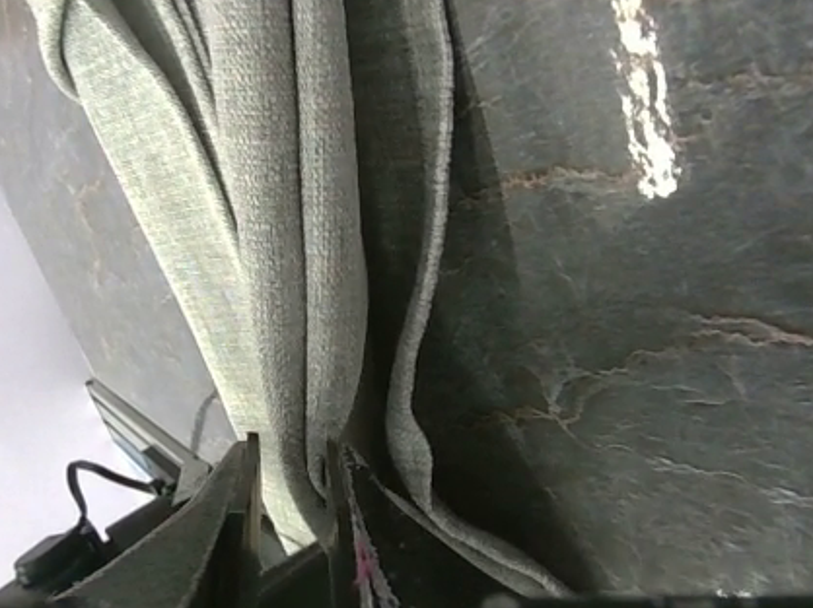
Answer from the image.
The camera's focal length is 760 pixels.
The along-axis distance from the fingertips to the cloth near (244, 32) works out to 2.2 in.
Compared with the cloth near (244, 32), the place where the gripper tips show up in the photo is lower.
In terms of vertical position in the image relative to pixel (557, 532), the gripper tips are further up.
